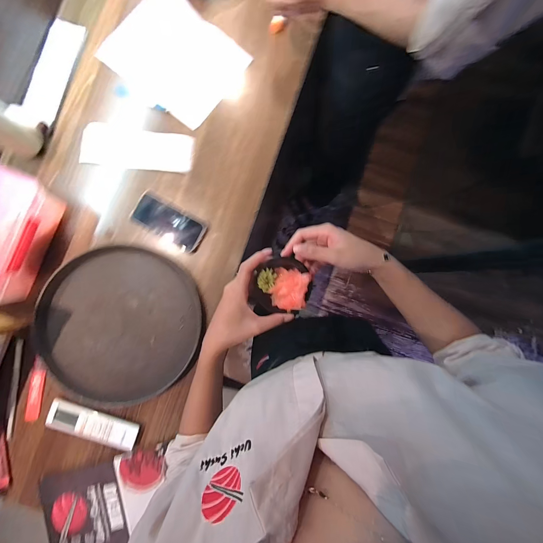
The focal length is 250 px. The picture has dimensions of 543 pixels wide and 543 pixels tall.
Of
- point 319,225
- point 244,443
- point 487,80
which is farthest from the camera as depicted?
point 487,80

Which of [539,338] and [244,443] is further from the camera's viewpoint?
[539,338]

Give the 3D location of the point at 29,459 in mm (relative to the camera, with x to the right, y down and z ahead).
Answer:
(-529, 410, 537)

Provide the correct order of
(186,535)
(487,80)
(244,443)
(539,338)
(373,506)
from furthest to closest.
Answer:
(539,338) → (487,80) → (244,443) → (186,535) → (373,506)

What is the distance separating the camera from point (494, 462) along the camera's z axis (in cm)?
16.7

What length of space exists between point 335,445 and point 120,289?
54.5 centimetres

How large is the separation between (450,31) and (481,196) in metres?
1.435

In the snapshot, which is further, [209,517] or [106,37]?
[106,37]

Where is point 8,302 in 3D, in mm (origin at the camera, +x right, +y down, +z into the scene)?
(-545, 64, 510)

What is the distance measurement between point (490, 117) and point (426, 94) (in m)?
0.373

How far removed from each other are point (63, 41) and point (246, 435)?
0.903 metres

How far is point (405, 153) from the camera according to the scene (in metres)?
1.520

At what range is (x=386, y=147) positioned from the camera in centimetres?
153.4

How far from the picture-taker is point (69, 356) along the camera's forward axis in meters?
0.539

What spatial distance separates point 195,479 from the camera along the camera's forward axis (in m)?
0.236

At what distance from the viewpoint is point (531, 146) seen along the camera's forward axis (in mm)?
1152

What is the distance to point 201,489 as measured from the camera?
22.7 cm

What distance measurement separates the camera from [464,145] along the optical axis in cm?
143.3

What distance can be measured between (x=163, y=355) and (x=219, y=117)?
575mm

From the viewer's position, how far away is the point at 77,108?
0.579 metres

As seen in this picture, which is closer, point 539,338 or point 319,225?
point 319,225

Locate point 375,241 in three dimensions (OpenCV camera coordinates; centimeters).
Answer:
(64.7, -18.8, 152.3)

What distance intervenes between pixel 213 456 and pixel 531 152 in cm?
175.2
